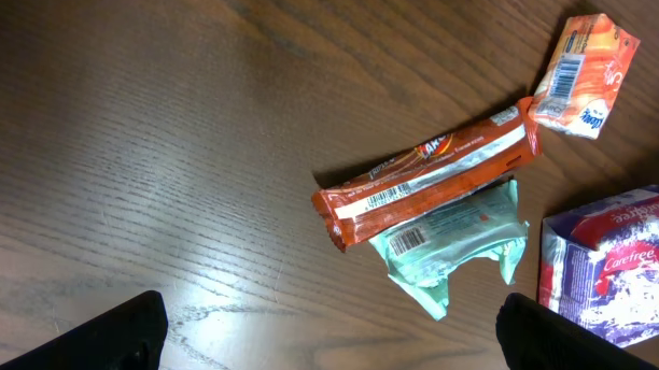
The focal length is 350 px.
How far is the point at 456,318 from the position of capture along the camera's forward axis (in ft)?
1.049

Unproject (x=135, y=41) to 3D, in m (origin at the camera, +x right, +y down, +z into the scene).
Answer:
(-0.111, -0.082, 0.199)

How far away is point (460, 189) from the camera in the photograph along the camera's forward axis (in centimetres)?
24.3

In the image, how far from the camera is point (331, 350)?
0.299m

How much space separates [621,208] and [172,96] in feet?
1.154

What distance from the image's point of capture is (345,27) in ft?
0.724

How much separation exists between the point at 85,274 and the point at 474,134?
0.934ft

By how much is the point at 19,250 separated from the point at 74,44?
0.135m

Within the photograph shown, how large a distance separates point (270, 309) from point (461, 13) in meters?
0.255

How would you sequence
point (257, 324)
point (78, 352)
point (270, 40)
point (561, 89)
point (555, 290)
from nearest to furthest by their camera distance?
point (78, 352), point (270, 40), point (561, 89), point (257, 324), point (555, 290)

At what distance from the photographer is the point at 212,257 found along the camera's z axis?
25.0 cm

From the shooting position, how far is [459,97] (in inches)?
9.92

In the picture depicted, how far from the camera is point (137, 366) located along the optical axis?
0.085 metres

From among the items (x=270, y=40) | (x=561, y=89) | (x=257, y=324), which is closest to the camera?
(x=270, y=40)

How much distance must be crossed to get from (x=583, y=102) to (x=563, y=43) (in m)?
0.045

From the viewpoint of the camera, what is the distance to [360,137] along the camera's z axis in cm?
24.5

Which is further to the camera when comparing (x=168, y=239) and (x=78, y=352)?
(x=168, y=239)

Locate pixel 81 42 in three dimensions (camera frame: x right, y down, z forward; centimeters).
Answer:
(-13.8, -7.9, 19.4)

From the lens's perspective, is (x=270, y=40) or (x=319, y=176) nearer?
(x=270, y=40)

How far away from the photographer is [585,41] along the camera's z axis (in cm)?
22.8

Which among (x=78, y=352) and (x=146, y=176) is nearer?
(x=78, y=352)

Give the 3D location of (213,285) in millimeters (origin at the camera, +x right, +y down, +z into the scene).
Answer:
(-86, 74, 257)

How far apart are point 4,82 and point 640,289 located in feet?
1.529
